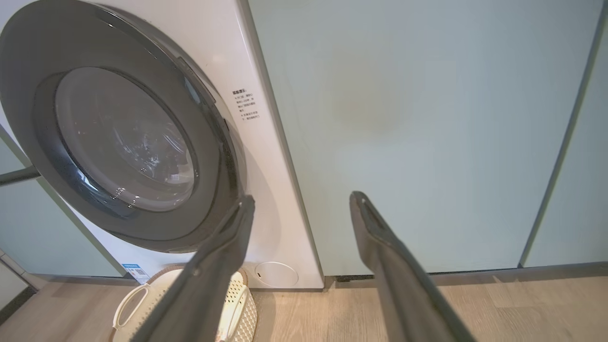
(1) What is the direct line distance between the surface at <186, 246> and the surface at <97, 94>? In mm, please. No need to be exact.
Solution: roughly 334 millimeters
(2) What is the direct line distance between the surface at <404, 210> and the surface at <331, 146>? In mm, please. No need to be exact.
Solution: roughly 184 millimeters
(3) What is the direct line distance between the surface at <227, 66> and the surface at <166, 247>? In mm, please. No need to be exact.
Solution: roughly 422 millimeters
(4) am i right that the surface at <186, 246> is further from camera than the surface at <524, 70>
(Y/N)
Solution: Y
